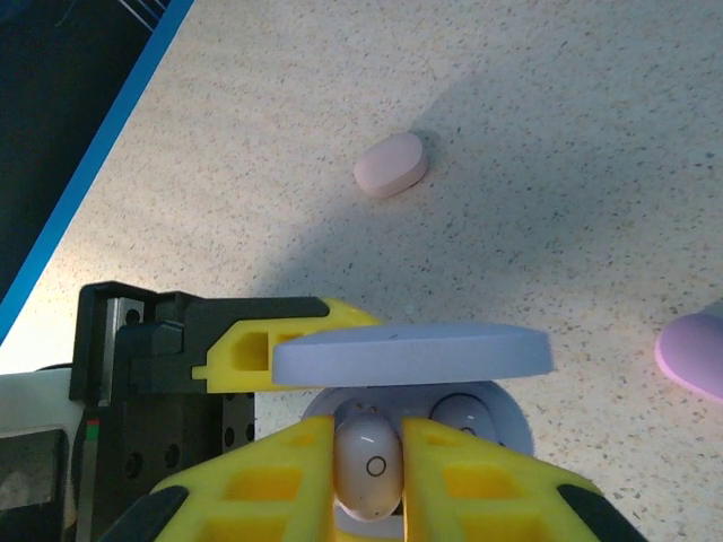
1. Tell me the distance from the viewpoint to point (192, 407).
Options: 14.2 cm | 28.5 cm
14.2 cm
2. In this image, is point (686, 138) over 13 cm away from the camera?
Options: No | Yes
Yes
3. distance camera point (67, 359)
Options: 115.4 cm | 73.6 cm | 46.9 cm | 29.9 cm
46.9 cm
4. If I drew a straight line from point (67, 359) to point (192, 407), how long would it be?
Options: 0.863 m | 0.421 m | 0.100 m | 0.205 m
0.421 m
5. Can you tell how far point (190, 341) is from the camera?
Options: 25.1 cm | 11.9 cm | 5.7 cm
11.9 cm
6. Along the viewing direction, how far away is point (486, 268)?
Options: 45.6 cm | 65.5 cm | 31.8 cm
31.8 cm
